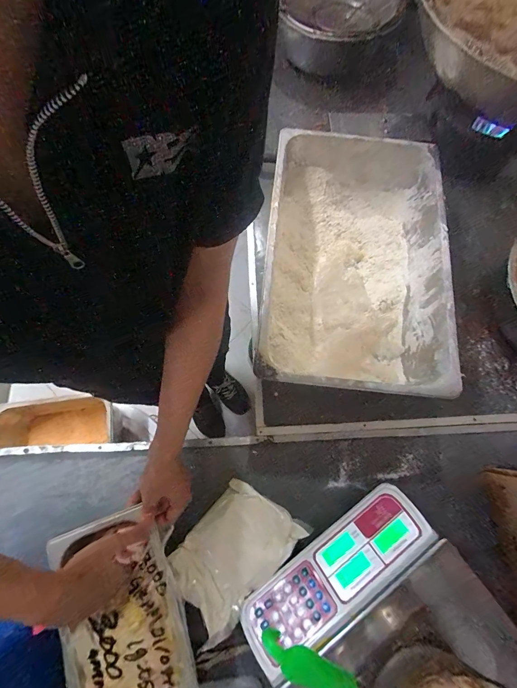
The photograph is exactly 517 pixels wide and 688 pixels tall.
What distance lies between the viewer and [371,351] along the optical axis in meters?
0.64

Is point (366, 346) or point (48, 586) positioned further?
point (366, 346)

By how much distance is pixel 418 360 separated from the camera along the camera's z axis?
580 mm

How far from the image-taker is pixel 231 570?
19.31 inches

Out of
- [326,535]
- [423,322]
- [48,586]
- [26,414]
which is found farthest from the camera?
[26,414]

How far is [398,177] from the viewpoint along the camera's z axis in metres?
0.74

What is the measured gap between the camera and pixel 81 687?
1.371ft

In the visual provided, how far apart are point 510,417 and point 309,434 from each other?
1.286 ft

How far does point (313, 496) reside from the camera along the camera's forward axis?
1.891ft

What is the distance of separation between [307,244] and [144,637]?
2.410 ft

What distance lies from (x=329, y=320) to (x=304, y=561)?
1.422ft

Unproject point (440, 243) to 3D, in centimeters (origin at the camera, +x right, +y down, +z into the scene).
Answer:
(33.6, -18.6, 57.9)

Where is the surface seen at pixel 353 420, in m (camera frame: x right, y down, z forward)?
(0.182, 0.145, 0.596)

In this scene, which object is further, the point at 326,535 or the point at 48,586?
the point at 326,535

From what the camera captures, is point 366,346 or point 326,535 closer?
point 326,535

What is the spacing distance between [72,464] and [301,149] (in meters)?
0.79

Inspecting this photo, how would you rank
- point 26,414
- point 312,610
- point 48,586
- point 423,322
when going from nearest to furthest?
point 48,586 → point 312,610 → point 423,322 → point 26,414

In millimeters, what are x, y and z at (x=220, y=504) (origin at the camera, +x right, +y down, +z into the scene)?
(-64, 271, 526)

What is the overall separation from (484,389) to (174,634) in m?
0.69

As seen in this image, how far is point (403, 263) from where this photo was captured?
0.68 m

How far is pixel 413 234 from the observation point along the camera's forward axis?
0.67 meters

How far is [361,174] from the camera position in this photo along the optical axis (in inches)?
28.23

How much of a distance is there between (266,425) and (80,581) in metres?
0.36
